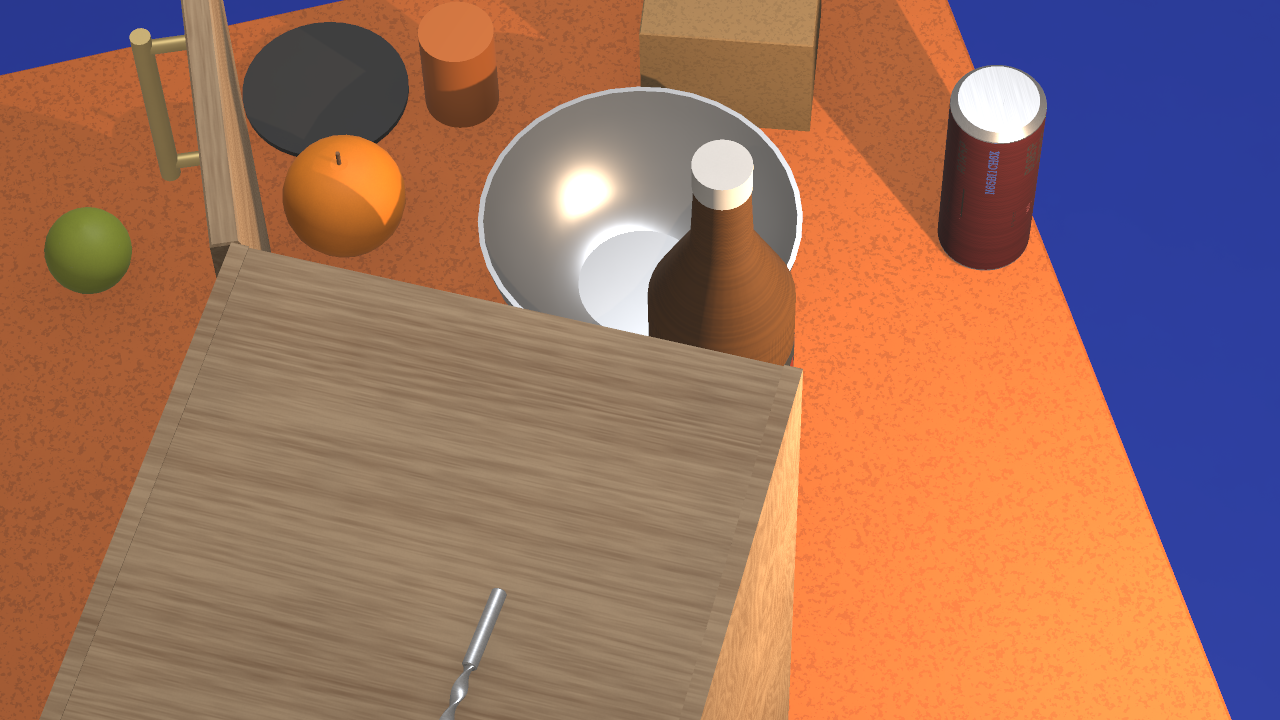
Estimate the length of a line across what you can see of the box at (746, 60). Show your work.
True size: about 10.1 cm
Edge pixels: (640, 53), (815, 66)
Size in the image = sqrt((815 - 640)^2 + (66 - 53)^2) = 175 px
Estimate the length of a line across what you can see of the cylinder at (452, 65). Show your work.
True size: about 4.3 cm
Edge pixels: (422, 68), (495, 61)
Size in the image = sqrt((495 - 422)^2 + (68 - 61)^2) = 73 px
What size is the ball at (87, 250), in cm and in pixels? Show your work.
True size: about 4.9 cm
Edge pixels: (44, 250), (131, 250)
Size in the image = 131 - 44 = 87 px
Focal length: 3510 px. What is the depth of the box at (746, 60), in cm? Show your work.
Depth = focal length * true size / size in the image = 3510 * 10.1 / 175 = 202.6 cm
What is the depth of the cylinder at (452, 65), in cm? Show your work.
Depth = focal length * true size / size in the image = 3510 * 4.3 / 73 = 206.8 cm
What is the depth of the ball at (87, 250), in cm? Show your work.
Depth = focal length * true size / size in the image = 3510 * 4.9 / 87 = 197.7 cm
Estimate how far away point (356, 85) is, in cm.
209.5
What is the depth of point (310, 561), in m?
1.493
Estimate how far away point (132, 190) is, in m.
2.062
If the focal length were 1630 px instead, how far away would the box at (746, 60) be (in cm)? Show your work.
Depth = focal length * true size / size in the image = 1630 * 10.1 / 175 = 94.1 cm
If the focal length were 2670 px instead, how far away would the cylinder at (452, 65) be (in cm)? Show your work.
Depth = focal length * true size / size in the image = 2670 * 4.3 / 73 = 157.3 cm
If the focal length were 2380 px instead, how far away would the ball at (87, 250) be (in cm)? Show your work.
Depth = focal length * true size / size in the image = 2380 * 4.9 / 87 = 134.0 cm
